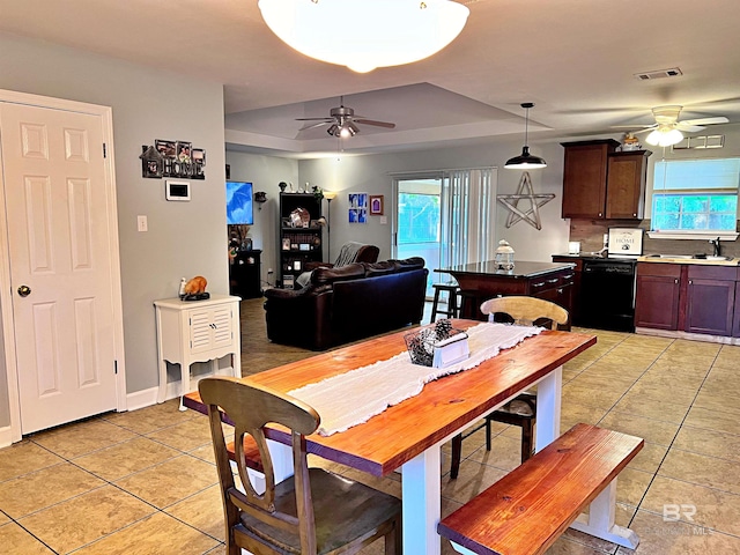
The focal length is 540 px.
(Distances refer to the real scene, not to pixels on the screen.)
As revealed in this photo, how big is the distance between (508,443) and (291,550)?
203cm

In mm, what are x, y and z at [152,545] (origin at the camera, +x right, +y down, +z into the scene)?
(-896, 1100, 2199)

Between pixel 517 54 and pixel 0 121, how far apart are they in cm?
313

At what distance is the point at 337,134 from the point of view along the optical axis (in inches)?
232

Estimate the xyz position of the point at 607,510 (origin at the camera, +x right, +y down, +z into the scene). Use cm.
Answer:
(99, 97, 223)

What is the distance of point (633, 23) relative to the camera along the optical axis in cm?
294

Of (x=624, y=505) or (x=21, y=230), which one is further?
(x=21, y=230)

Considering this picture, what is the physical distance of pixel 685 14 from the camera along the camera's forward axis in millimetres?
2818

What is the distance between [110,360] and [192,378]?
0.70 metres

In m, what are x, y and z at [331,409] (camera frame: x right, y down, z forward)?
(-0.12, 0.41, 1.65)

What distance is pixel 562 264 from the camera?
6324 mm

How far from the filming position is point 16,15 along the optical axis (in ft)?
9.23

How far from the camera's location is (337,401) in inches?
68.1

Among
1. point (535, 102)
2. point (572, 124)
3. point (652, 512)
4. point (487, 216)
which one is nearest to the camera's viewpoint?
point (652, 512)

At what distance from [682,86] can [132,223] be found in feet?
14.4

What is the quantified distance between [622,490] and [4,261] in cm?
358

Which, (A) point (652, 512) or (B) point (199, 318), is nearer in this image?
(A) point (652, 512)

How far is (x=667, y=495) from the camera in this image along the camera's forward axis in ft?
8.58

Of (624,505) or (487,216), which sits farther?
(487,216)

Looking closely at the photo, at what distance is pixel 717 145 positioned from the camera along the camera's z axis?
6.18 meters

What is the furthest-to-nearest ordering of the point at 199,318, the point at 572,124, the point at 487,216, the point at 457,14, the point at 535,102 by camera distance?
the point at 487,216 → the point at 572,124 → the point at 535,102 → the point at 199,318 → the point at 457,14

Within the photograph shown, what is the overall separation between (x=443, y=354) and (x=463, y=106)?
4.92 metres

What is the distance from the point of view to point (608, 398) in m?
3.97
